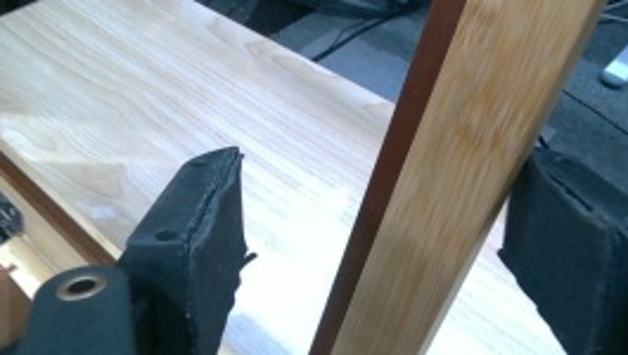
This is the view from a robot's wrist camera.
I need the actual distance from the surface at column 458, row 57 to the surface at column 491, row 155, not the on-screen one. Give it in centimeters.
1.6 cm

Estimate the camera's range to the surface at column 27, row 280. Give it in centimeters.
20.3 cm

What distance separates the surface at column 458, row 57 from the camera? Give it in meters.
0.075 m

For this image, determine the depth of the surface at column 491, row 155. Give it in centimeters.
7.7 cm

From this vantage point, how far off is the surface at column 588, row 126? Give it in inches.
50.7 in

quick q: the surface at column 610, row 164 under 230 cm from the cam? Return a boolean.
true

